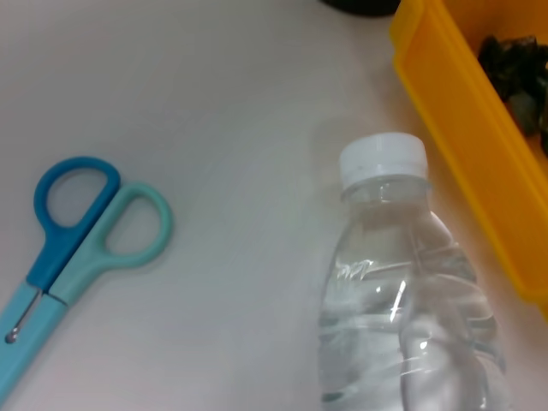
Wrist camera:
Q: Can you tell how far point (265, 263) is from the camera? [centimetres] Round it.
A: 21
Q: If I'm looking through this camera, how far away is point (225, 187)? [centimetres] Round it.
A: 21
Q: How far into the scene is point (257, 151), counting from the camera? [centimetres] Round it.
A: 22
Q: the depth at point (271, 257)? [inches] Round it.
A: 8
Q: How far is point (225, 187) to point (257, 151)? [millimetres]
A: 21
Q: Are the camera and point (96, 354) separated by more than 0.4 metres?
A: no
